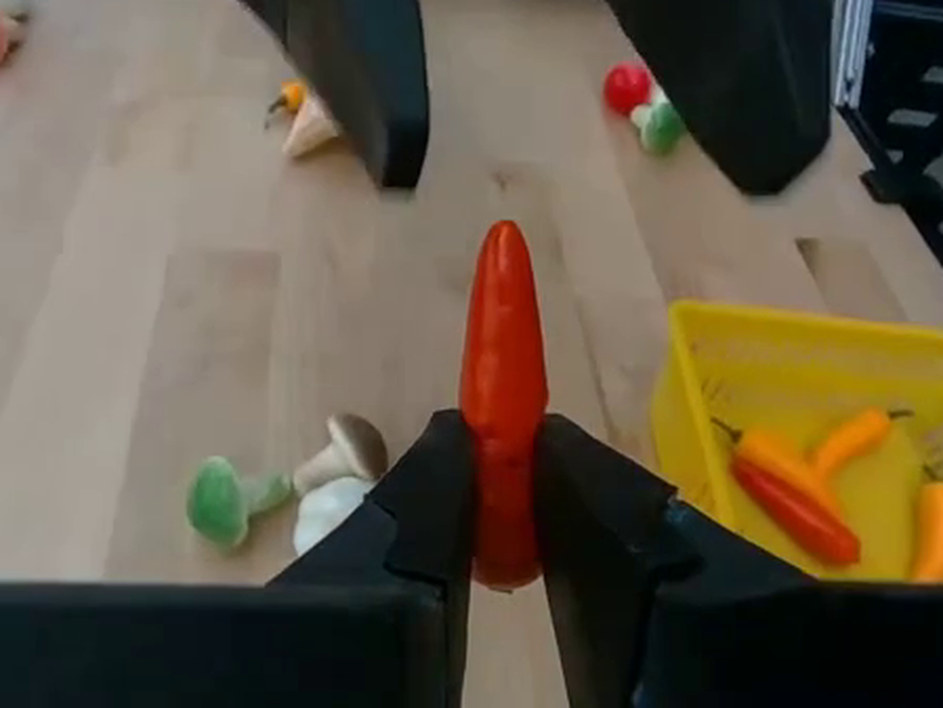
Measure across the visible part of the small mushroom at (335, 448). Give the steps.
Real size ≈ 2.1 cm
Edges: (330, 418), (341, 475)
Size in pixels = √((341 - 330)² + (475 - 418)²) = 58 px
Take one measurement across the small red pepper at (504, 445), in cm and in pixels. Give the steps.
Real size ≈ 5.6 cm
Edges: (504, 221), (504, 587)
Size in pixels = 587 - 221 = 366 px
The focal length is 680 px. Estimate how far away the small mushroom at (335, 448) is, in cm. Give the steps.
Distance from the camera = focal length × real size / size in pixels = 680 × 2.1 / 58 = 24.6 cm
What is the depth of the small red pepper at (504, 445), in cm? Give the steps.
Distance from the camera = focal length × real size / size in pixels = 680 × 5.6 / 366 = 10.4 cm
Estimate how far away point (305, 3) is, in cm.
7.7
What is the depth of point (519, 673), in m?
0.224
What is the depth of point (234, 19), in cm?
42.6
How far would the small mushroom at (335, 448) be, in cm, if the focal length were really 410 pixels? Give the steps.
Distance from the camera = focal length × real size / size in pixels = 410 × 2.1 / 58 = 14.8 cm
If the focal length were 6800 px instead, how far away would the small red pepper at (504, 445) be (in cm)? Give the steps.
Distance from the camera = focal length × real size / size in pixels = 6800 × 5.6 / 366 = 104.0 cm
